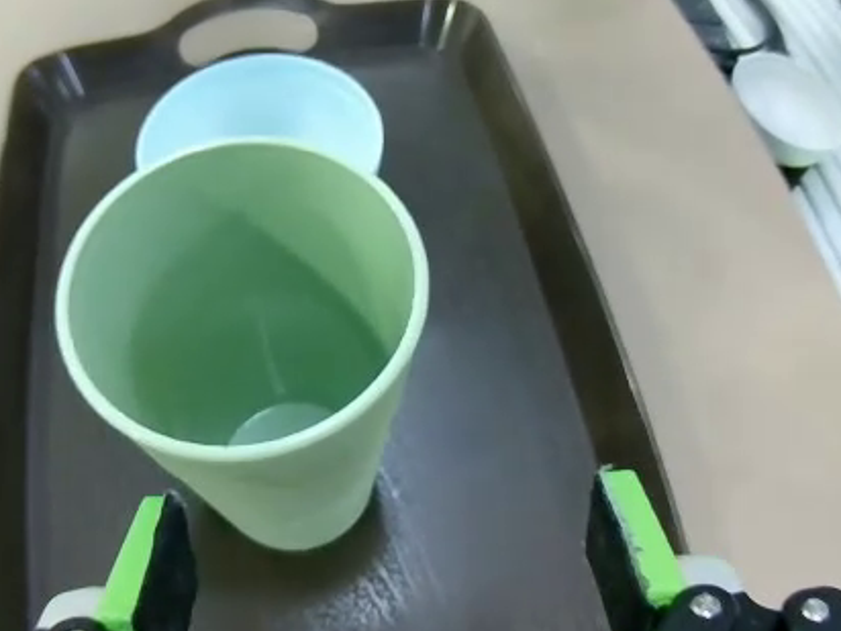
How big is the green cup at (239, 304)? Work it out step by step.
Physical size ≈ 8.9 cm
Edges: (185, 483), (290, 141)
Size in pixels = √((290 - 185)² + (483 - 141)²) = 358 px
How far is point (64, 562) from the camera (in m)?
0.279
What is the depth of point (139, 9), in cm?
47.0
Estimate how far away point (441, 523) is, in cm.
29.0
